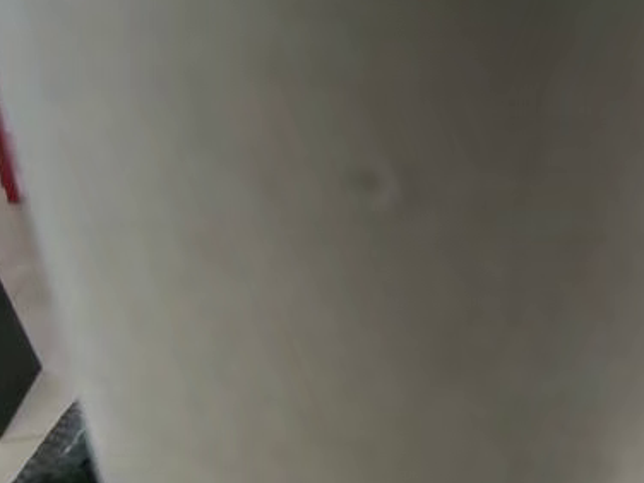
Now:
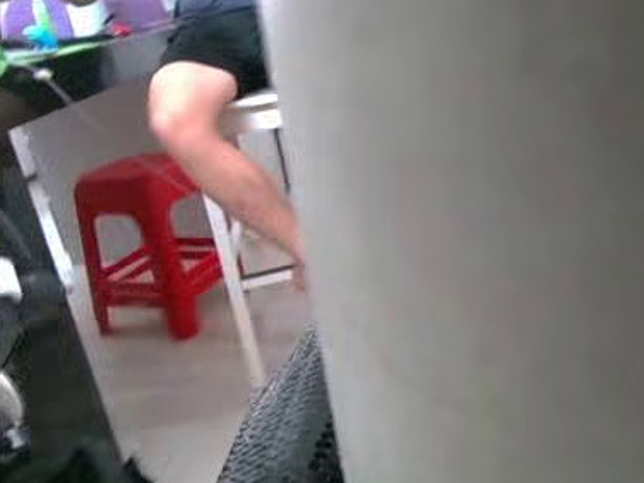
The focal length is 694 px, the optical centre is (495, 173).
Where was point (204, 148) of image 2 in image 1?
out of view
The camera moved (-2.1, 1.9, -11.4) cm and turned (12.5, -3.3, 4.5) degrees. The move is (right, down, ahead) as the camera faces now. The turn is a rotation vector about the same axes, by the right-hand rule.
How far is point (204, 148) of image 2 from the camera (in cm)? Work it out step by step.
In image 1: out of view, so can't triangulate
Depth by eye ≈ 121.6 cm
